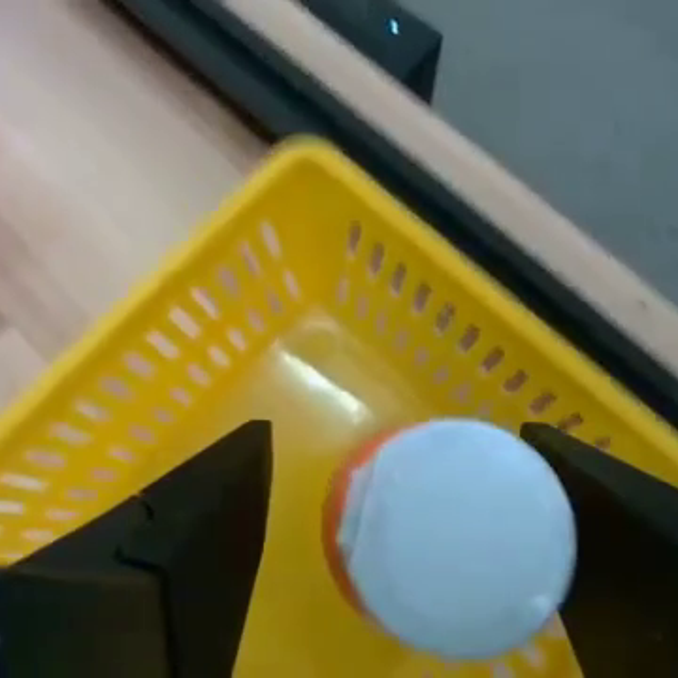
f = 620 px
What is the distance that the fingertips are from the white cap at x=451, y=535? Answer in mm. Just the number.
39
